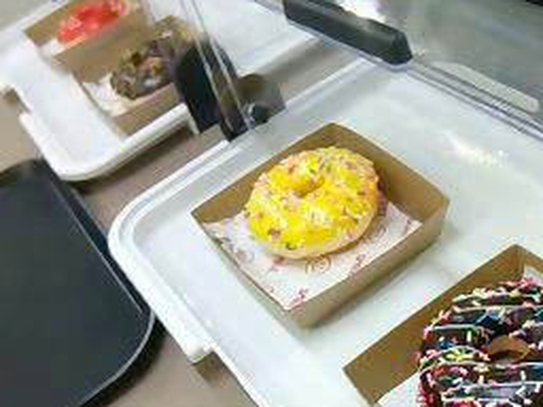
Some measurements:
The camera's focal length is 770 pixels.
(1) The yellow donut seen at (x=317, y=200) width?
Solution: Width-wise, the yellow donut seen at (x=317, y=200) comes in at 9 cm.
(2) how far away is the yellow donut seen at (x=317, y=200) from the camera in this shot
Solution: Looking through the camera, the yellow donut seen at (x=317, y=200) is about 50 cm away.
